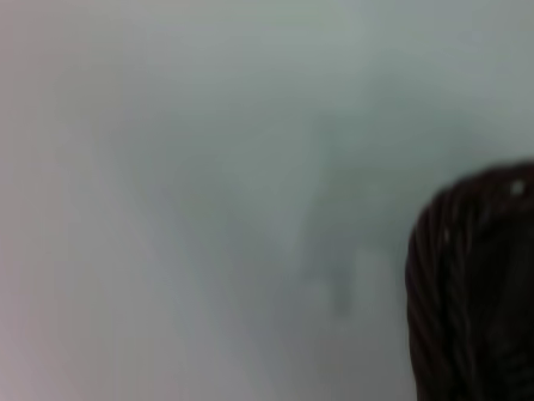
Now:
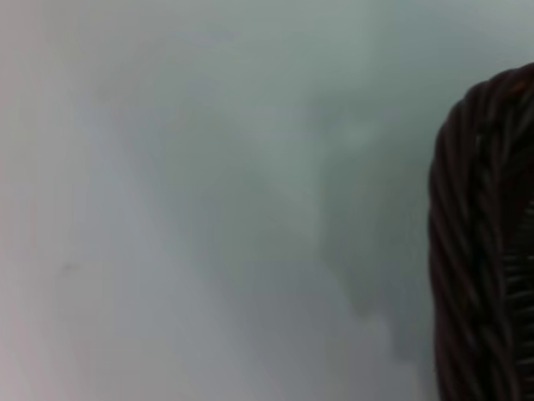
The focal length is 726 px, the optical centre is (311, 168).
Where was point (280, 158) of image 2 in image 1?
[290, 252]
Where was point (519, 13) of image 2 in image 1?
[498, 101]
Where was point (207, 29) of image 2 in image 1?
[217, 140]
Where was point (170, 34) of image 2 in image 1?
[185, 147]
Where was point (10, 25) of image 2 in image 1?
[43, 153]
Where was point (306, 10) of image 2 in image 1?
[305, 114]
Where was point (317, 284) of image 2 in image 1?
[332, 367]
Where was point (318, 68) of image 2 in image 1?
[319, 166]
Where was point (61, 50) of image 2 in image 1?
[89, 171]
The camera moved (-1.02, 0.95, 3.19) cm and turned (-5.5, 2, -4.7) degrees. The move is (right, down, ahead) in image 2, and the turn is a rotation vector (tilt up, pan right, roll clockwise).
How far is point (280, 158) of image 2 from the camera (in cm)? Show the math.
In image 1: (290, 252)
Lens distortion: small
Corrected for the turn = (290, 252) rotated by (5.5, -2, 4.7) degrees = (261, 179)
Parallax in y = 179 - 158 = 21 px
Pixels from centre = 179 - 168 = 11 px
Depth = (focal length * move down - pixels from centre * move ahead) / parallax = (726 * 0.95 - 11 * 3.19) / 21 = (689.7 - 35.09) / 21 = 654.61 / 21 = 31.2 cm
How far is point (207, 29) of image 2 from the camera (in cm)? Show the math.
In image 1: (217, 140)
Lens distortion: small
Corrected for the turn = (217, 140) rotated by (5.5, -2, 4.7) degrees = (196, 61)
Parallax in y = 61 - 29 = 32 px
Pixels from centre = 61 - 168 = -107 px
Depth = (focal length * move down - pixels from centre * move ahead) / parallax = (726 * 0.95 - (-107) * 3.19) / 32 = (689.7 - (-341.33)) / 32 = 1031.03 / 32 = 32.2 cm
